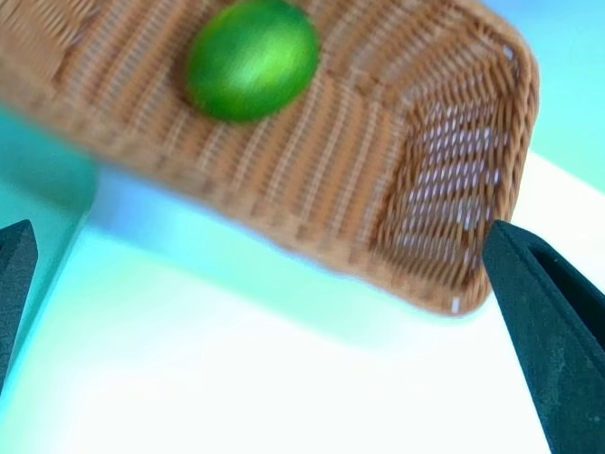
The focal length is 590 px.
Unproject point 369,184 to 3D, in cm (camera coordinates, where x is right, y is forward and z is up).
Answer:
(4.3, 41.2, 2.8)

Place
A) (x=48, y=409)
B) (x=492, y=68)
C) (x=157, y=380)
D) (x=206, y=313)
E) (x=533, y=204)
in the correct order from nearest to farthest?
(x=48, y=409) → (x=157, y=380) → (x=206, y=313) → (x=492, y=68) → (x=533, y=204)

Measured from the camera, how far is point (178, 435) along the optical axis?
1.034ft

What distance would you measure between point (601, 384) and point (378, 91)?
0.359 metres

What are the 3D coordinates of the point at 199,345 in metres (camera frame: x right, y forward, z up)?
(-0.060, 0.335, -0.069)

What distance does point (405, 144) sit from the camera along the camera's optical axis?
0.431 m

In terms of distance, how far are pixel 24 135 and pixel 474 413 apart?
339 millimetres

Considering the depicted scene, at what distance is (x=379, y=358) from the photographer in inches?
15.33

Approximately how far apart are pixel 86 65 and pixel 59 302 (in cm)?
14.1

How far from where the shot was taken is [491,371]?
429 mm

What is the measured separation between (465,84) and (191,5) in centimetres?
18.4

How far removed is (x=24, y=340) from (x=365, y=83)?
0.279m

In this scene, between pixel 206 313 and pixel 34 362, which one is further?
pixel 206 313

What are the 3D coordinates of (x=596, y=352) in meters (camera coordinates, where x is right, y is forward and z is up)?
(0.041, 0.090, -0.018)

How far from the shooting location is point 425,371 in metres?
0.403

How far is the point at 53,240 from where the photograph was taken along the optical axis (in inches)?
12.16

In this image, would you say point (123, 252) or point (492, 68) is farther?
point (492, 68)

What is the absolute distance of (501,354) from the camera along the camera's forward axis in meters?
0.437

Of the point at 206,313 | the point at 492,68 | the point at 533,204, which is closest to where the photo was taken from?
the point at 206,313

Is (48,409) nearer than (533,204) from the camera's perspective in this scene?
Yes

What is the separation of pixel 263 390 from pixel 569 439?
0.267m

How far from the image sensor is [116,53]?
34.9 centimetres

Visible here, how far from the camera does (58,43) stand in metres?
0.323
